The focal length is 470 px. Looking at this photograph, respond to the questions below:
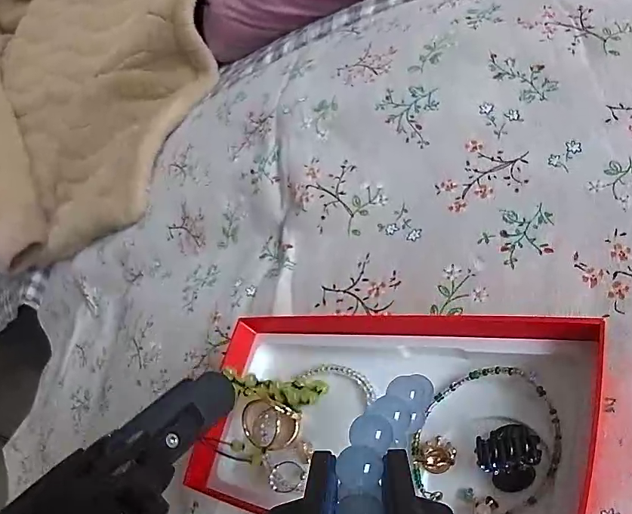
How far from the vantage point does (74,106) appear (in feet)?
2.082

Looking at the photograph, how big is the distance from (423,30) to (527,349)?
0.944 feet

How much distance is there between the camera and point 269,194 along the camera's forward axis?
1.220 ft

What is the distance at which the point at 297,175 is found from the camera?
0.353m

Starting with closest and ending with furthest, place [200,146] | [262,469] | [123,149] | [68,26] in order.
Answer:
1. [262,469]
2. [200,146]
3. [123,149]
4. [68,26]

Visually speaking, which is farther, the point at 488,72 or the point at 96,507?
the point at 488,72

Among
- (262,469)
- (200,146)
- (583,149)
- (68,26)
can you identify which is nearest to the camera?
(262,469)

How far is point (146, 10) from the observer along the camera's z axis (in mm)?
536

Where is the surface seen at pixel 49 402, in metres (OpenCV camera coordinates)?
(-0.343, 0.165, 0.499)

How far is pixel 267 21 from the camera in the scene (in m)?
0.550

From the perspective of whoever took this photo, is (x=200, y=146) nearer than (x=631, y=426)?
No

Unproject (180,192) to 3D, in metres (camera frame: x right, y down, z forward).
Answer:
(-0.134, -0.068, 0.450)

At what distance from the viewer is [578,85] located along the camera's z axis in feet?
0.821

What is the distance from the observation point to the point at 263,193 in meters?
0.375

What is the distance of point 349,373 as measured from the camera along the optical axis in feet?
0.693

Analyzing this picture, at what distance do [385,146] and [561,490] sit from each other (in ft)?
0.817

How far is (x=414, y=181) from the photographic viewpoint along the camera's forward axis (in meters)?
0.299

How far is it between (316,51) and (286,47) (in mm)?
75

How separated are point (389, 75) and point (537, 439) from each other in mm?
285

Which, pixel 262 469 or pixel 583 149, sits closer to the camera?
pixel 262 469

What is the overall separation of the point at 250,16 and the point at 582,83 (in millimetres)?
444

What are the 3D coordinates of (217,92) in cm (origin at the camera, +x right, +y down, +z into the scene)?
(-12.0, -20.1, 53.0)

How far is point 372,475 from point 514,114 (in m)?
0.248
